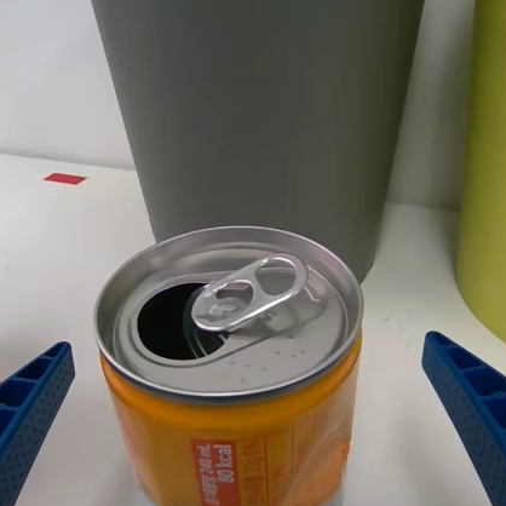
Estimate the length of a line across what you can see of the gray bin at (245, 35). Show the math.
Real size ≈ 16.9 cm
Edge pixels: (94, 5), (411, 66)
Size in pixels = √((411 - 94)² + (66 - 5)²) = 323 px
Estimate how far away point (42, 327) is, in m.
0.288
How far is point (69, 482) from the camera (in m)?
0.199
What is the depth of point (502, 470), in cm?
9.8
